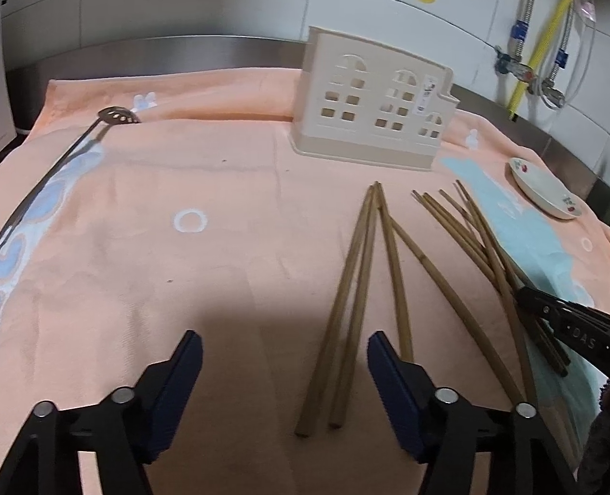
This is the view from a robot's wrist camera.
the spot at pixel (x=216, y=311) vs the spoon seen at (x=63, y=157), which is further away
the spoon seen at (x=63, y=157)

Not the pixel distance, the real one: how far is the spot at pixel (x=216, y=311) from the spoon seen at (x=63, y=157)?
9 inches

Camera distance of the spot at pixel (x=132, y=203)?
8 inches

